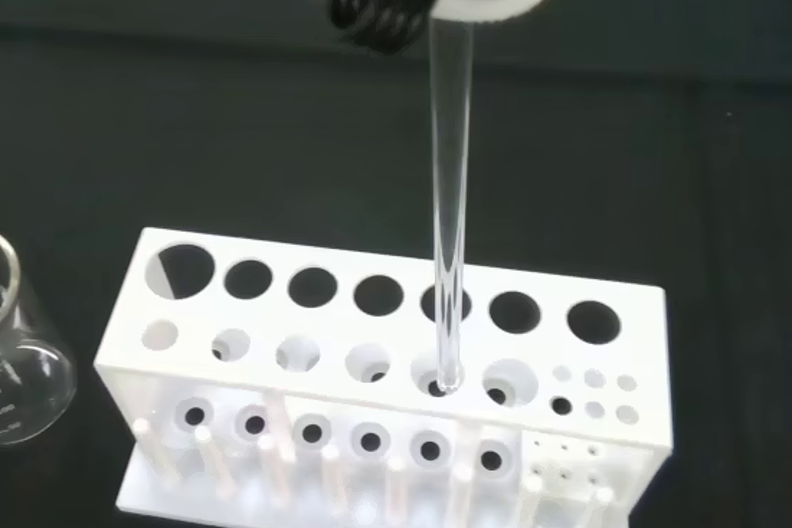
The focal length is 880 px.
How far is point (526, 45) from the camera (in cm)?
58.9
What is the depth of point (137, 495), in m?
0.42
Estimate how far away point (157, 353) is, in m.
0.36
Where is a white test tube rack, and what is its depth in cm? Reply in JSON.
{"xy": [496, 485], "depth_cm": 41.0}
